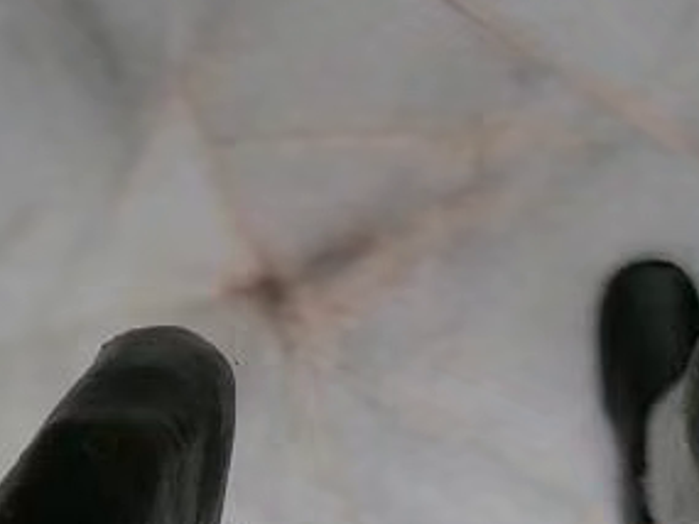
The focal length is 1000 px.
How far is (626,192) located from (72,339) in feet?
1.248

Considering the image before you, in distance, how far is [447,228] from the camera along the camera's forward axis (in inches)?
25.27

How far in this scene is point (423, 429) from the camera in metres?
0.652

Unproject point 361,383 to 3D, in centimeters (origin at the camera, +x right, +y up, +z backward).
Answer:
(1.0, -8.1, -65.6)

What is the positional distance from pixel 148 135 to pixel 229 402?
586mm

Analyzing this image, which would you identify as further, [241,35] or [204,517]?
[241,35]

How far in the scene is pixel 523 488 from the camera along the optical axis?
25.34 inches

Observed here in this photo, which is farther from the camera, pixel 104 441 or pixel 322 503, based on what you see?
pixel 322 503

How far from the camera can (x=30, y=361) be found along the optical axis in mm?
690

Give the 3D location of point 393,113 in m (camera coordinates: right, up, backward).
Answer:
(0.030, 0.094, -0.643)

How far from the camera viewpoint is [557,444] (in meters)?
0.638

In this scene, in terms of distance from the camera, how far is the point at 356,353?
2.150 ft

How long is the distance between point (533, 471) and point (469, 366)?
8.2cm

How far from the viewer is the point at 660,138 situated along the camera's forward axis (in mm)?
619

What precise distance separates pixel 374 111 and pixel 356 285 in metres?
0.113

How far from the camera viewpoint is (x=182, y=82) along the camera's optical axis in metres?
0.662

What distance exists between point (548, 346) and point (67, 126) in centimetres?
34.8

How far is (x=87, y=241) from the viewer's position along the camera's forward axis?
2.223ft

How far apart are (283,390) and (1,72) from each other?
28.3cm

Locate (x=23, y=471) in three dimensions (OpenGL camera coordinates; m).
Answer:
(-0.023, -0.015, -0.071)
